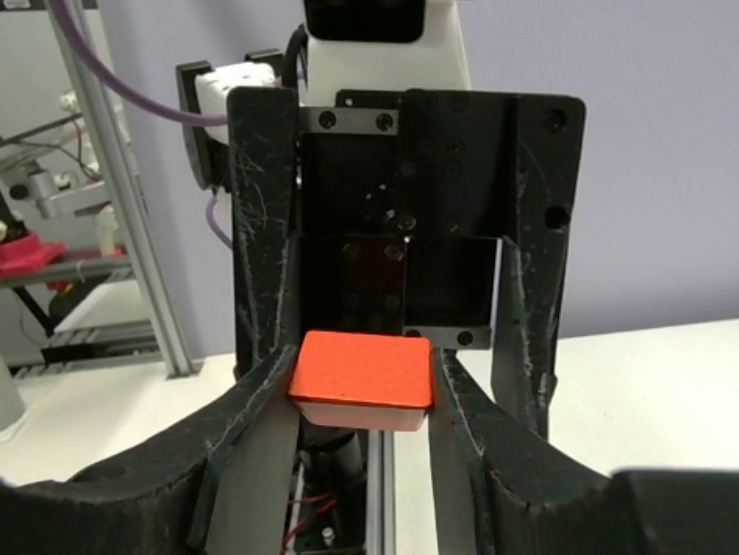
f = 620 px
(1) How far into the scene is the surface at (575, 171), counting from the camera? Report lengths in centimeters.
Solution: Approx. 19 cm
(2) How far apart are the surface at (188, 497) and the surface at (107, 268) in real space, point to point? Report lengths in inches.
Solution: Approx. 58 in
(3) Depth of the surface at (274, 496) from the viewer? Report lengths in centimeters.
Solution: Approx. 11 cm
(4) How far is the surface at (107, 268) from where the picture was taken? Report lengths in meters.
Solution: Approx. 1.43 m
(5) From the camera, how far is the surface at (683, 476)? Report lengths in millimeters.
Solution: Approx. 33 mm
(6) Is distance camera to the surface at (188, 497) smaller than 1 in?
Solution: No
